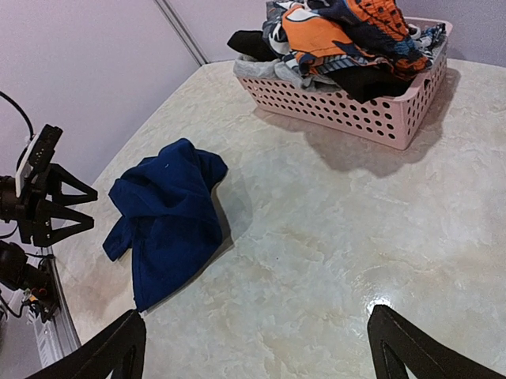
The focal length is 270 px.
### If the left and right halves of the photo were swapped, would the part of the pink basket at (389, 121) end up in the right half?
no

### If the robot shifts sideways to the camera's right, does it go away from or toward the pink basket at (389, 121)?
toward

